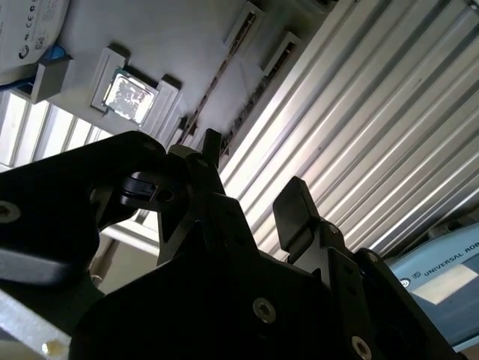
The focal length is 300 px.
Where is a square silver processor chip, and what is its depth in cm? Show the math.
Location: (130, 97)
Endpoints: (109, 86), (150, 107)
Apparent size = √((150 − 109)² + (107 − 86)²) = 46 px
True size ≈ 3.7 cm
Depth = focal length × true size ÷ apparent size = 300 × 3.7 ÷ 46 = 24.1 cm
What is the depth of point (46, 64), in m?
0.213
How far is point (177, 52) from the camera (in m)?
0.240
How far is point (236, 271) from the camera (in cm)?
6.9
